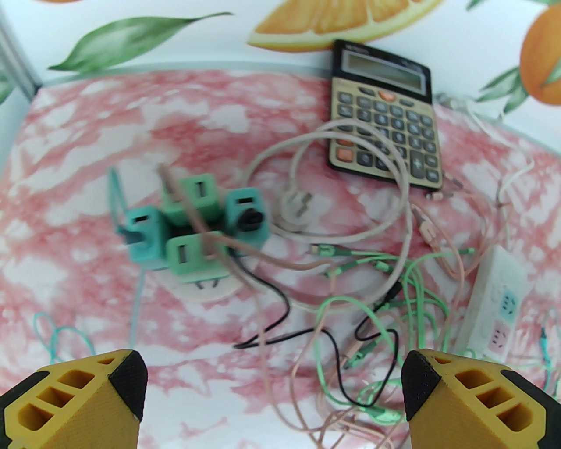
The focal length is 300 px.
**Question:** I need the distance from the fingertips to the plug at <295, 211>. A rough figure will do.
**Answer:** roughly 19 centimetres

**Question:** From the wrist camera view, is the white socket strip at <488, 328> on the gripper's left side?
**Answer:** nope

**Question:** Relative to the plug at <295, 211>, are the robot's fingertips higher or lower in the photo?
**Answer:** lower

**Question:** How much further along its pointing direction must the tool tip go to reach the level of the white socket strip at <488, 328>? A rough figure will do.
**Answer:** roughly 9 centimetres

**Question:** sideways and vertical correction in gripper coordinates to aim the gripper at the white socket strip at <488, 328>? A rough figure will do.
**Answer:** right 24 centimetres and down 12 centimetres

